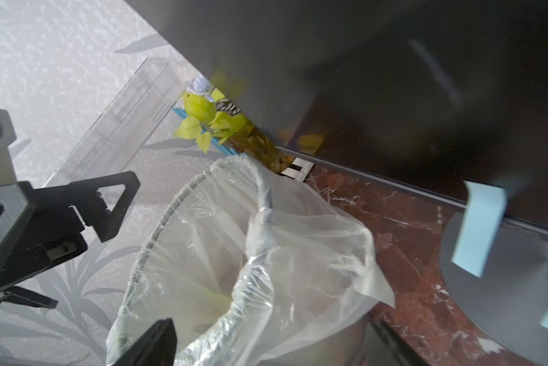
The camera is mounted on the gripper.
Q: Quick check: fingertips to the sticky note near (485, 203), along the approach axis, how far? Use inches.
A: Around 3.3 inches.
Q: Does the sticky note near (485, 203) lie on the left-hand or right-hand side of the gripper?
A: Right.
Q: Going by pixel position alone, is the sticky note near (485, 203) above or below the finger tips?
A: Above.
